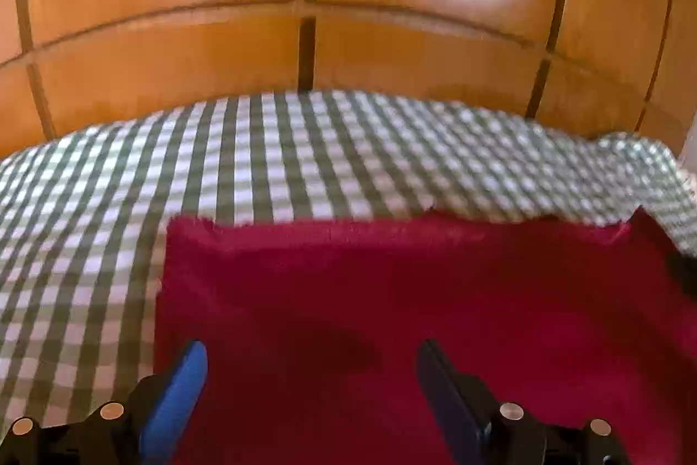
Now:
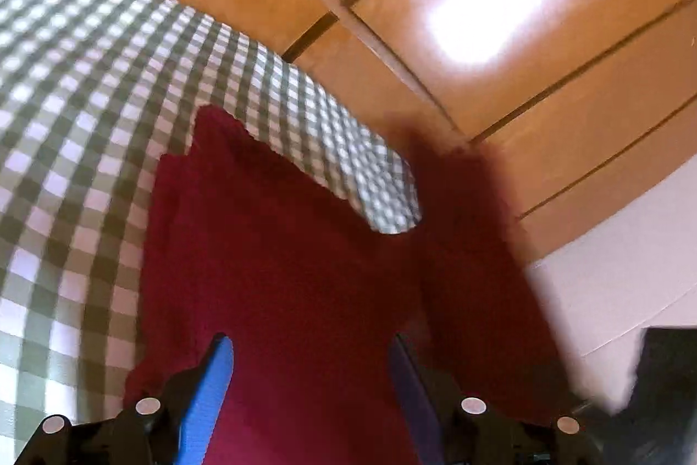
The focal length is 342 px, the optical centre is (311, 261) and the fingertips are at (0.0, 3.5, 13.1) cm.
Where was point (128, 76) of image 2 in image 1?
[120, 221]
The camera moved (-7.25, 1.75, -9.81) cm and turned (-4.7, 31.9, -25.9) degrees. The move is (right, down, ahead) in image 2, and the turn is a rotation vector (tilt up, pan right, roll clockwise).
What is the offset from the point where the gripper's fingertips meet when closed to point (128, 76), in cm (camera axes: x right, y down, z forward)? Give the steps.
In image 1: (120, 221)
Lens distortion: noticeable, but triangulation still works here
Without the rotation = (120, 221) rotated by (4.7, -31.9, 25.9) degrees = (-216, -57)
Disparity in x = -216 − 128 = -344 px
Pixels from centre = -216 − 311 = -527 px
Depth = (focal length × move right − pixels from centre × move ahead) / disparity = (342 × (-7.25) − (-527) × (-9.81)) / (-344) = (-2479.5 − 5169.87) / (-344) = -7649.37 / (-344) = 22.2 cm
Right of the camera ≈ -15.1 cm
Down from the camera ≈ -15.3 cm
Offset = (right, down, depth) − fingertips = (-15.1, -15.3, 22.2) − (0.0, 3.5, 13.1) = (-15.1, -18.8, 9.1) cm
Between the fingers? no
